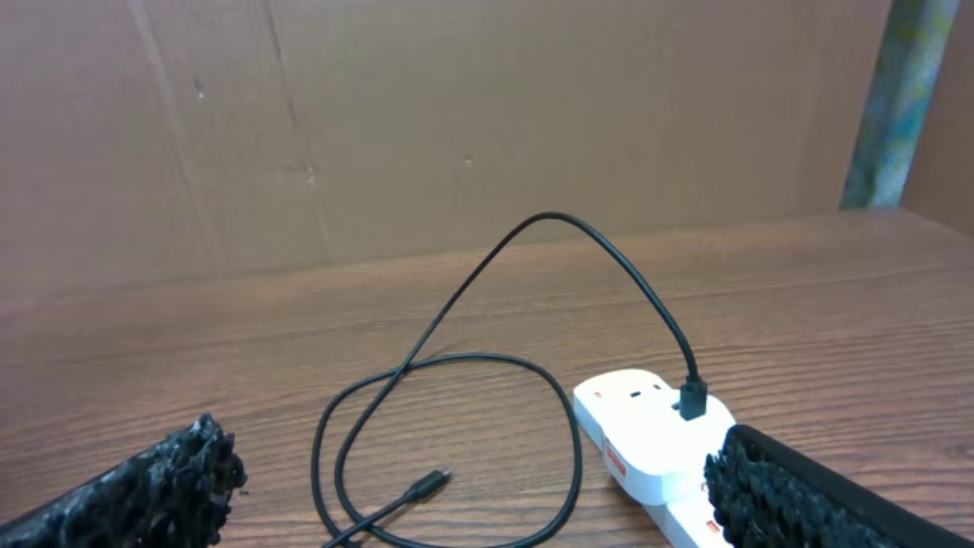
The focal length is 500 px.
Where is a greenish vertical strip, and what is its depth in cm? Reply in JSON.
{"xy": [904, 82], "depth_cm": 58.4}
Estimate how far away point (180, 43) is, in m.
0.534
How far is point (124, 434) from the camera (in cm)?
38.3
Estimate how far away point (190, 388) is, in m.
0.429
